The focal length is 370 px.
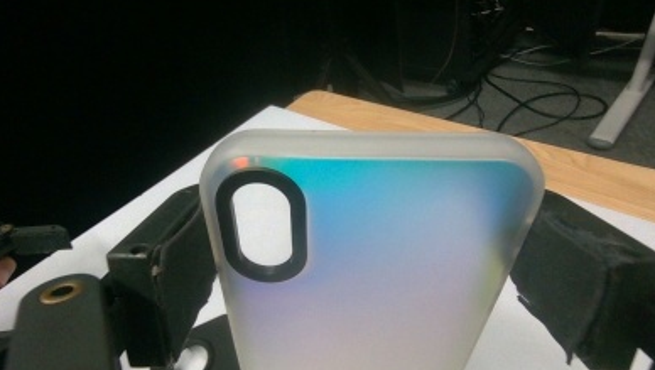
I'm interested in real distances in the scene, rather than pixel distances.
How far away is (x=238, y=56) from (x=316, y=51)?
16.26 inches

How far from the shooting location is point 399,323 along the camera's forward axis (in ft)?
0.296

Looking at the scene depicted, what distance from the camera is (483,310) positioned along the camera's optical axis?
0.088 m

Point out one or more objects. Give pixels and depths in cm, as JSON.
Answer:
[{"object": "translucent phone case", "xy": [372, 261], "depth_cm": 7.9}]

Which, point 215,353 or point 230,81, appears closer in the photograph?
point 215,353

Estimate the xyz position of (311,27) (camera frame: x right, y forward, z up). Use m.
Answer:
(-0.065, 1.462, 0.629)

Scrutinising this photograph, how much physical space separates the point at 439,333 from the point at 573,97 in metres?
1.731

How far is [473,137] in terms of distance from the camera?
7.0cm

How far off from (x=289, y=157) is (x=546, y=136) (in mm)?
1531

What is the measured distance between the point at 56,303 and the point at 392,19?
5.043 feet

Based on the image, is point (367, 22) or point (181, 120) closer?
point (181, 120)

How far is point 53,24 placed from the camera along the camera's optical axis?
0.753 metres

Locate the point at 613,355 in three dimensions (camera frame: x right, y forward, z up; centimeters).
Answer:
(5.3, 6.9, -3.2)

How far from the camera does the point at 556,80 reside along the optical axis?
159.2 centimetres

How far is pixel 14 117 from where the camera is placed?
72.7 cm

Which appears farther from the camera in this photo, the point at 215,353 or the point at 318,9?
the point at 318,9

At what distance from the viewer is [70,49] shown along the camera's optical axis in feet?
2.588

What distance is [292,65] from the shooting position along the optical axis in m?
1.529
